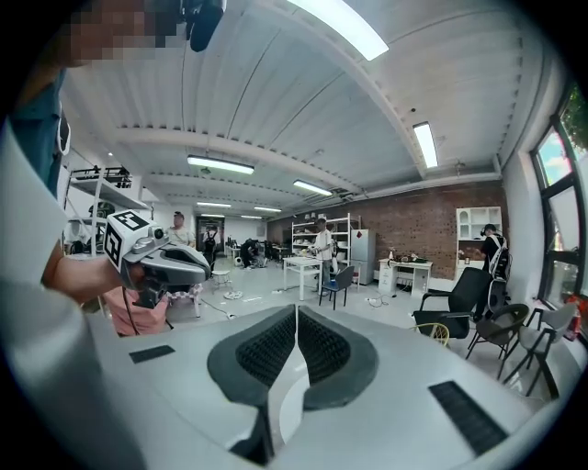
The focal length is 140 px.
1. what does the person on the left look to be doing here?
They seem to be holding a handheld device with black-and-white markers on it, maybe to record demonstration data.
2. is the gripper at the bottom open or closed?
It looks closed or nearly closed, with the dark pads almost meeting at the top.
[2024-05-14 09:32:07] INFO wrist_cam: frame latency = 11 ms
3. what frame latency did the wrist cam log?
11 ms
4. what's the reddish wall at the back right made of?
It looks like brick.
5. Say the depth of the table at (x=302, y=264). No need to be exact.
Roughly 10 ft
